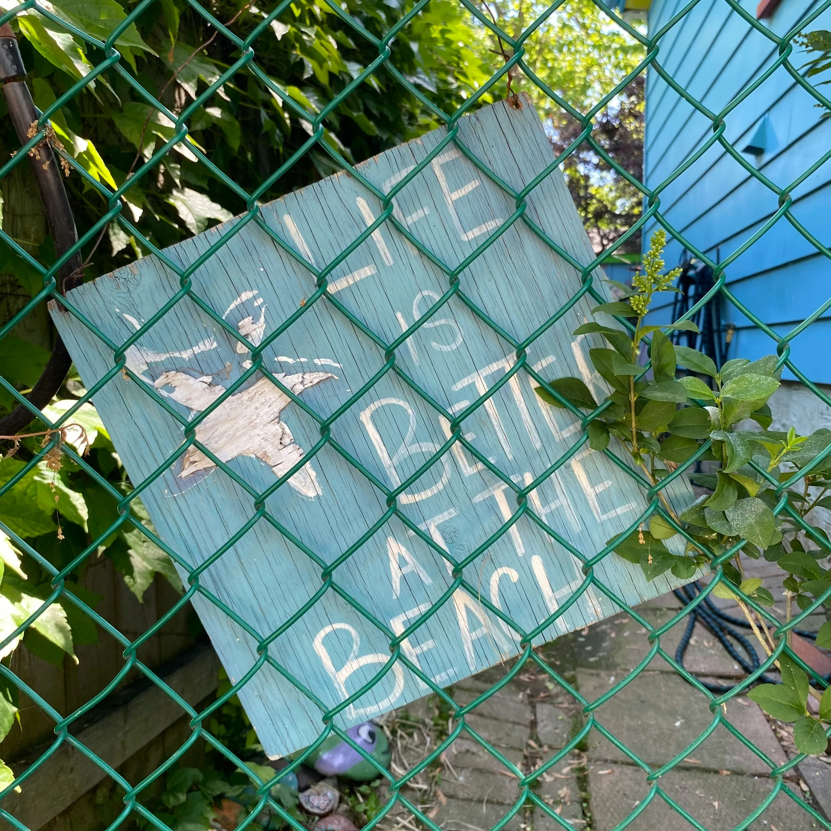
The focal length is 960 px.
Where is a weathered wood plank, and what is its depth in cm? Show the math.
Pixel: (372, 428)
Edge pixels: (343, 722), (407, 144)
Span in the image = sqrt((407 - 343)**2 + (722 - 144)**2) = 582 px
Real span ~ 38.1 cm
Distance = focal length * real span / span in the image = 960 * 38.1 / 582 = 62.8 cm
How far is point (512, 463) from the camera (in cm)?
63.5
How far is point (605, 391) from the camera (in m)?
0.634
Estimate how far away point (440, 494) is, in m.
0.635
